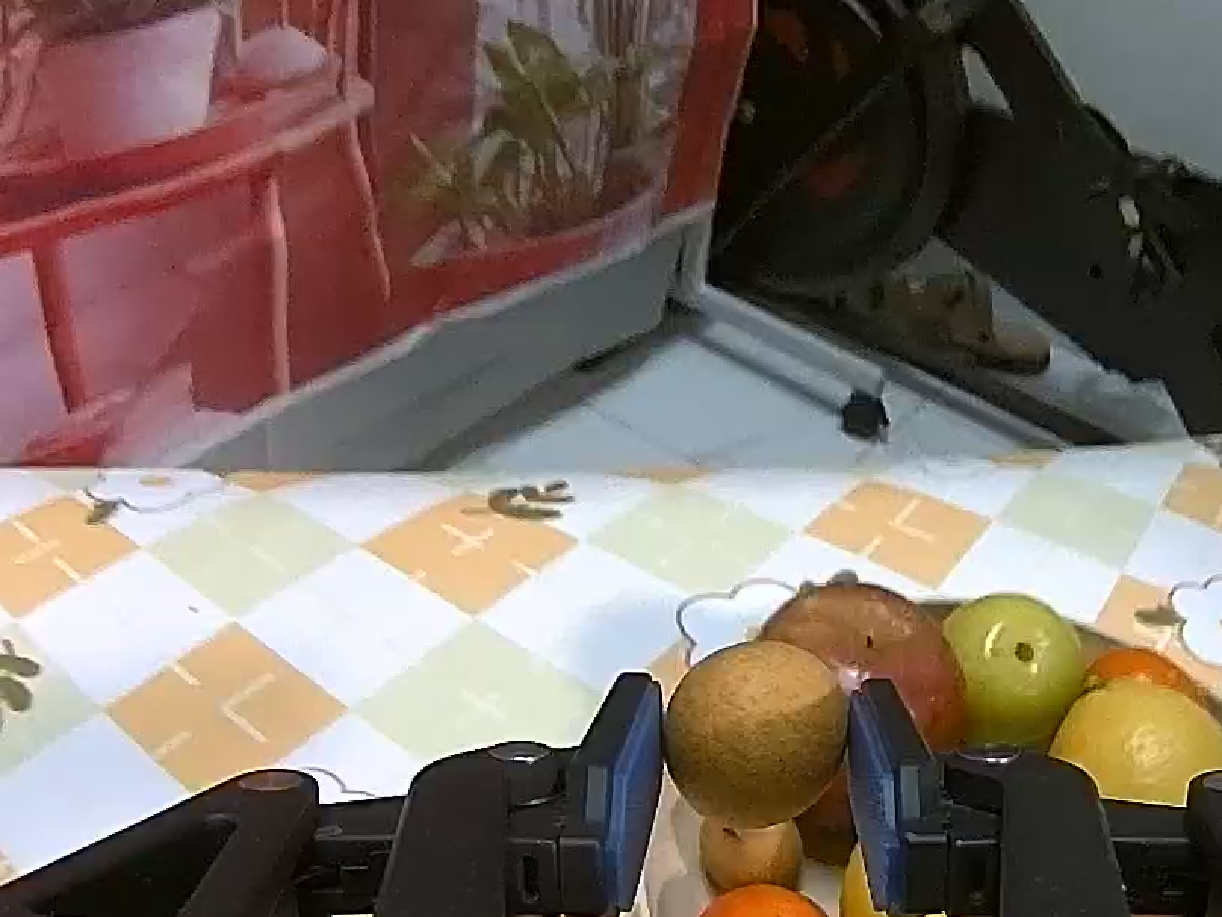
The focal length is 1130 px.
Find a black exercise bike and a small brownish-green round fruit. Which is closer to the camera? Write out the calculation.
Black exercise bike: at (859, 139), depth ~ 129.3 cm
Small brownish-green round fruit: at (758, 713), depth ~ 15.0 cm
Depths: 15.0 < 129.3
Closer: small brownish-green round fruit
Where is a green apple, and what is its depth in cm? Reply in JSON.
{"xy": [1018, 652], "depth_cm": 31.5}
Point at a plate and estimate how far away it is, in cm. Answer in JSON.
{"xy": [675, 892], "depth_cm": 26.4}
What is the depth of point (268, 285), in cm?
84.3
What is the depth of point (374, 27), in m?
0.82
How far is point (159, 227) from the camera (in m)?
0.73
